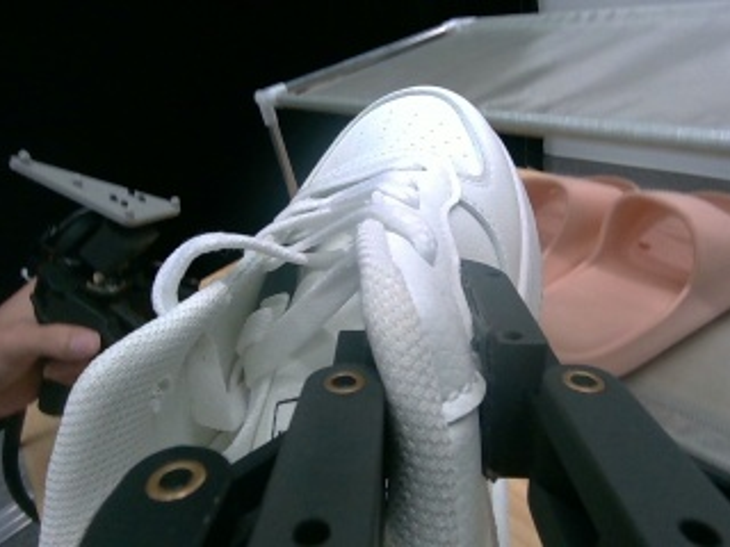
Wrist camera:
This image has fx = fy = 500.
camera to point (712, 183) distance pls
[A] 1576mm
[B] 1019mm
A

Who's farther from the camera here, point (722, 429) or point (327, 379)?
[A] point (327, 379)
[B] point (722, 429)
B

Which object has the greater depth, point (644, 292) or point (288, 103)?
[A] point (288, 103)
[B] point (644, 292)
A

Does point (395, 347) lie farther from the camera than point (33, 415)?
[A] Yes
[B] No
B

